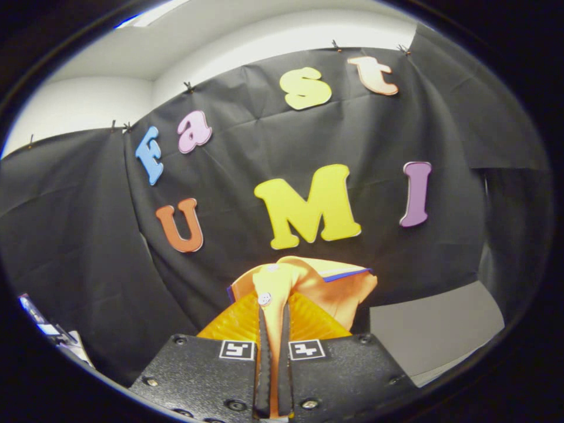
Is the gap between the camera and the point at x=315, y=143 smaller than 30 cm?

No.

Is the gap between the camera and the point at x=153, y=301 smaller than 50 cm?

No.

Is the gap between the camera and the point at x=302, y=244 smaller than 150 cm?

Yes.

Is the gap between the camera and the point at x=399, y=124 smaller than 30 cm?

No.

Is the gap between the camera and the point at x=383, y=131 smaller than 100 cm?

Yes.

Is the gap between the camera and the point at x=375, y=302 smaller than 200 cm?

Yes.

